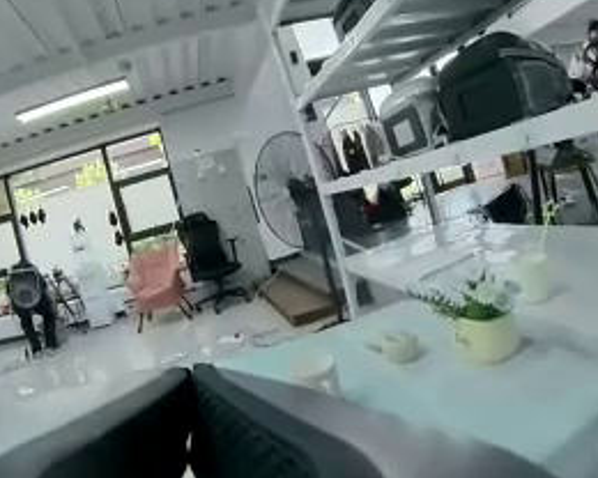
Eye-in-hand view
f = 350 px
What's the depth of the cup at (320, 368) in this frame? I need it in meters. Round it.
0.6
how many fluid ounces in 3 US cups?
3 US cups is 24 US fluid ounces.
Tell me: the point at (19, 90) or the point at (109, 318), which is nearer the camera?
point at (19, 90)
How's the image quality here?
It's bright but soft and low-res, with fine details smeared and pale areas a bit washed out.
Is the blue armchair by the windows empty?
The armchair by the windows is pink rather than blue, and it looks empty.
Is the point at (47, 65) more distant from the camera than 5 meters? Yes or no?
No
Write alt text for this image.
A tilted view of a bright workshop-like room with a potted plant on a pale tabletop, metal shelving, chairs and a large fan.
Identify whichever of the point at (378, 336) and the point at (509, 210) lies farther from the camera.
point at (509, 210)
